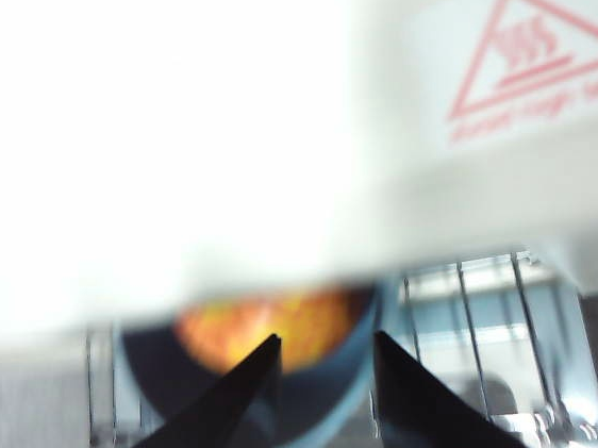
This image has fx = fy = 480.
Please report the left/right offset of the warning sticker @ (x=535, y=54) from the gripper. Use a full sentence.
Relative to the jaws, the side-to-side position of the warning sticker @ (x=535, y=54) is 2.3 cm to the right.
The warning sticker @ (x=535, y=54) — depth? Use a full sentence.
The camera is separated from the warning sticker @ (x=535, y=54) by 5.4 cm.
